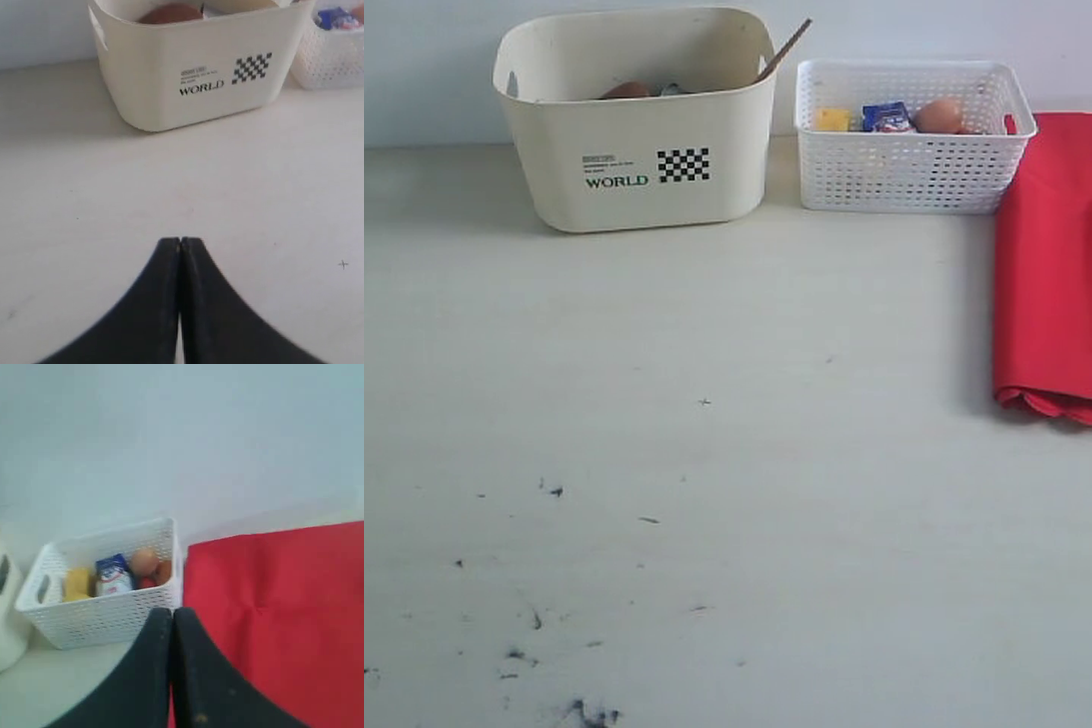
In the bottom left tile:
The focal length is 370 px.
Operator: Work out how far the cloth at (x=308, y=615) is from the camera's viewpoint. [centimetres]
Robot: 45.8
Operator: How far into the scene is the spot at pixel (x=324, y=601), counting from the camera? [centimetres]
Robot: 46.5
Operator: which one is more distant the spot at pixel (x=338, y=456) or the spot at pixel (x=119, y=686)
Robot: spot at pixel (x=338, y=456)
Operator: Let me know the depth of the spot at pixel (x=356, y=459). [centimetres]
Robot: 54.9
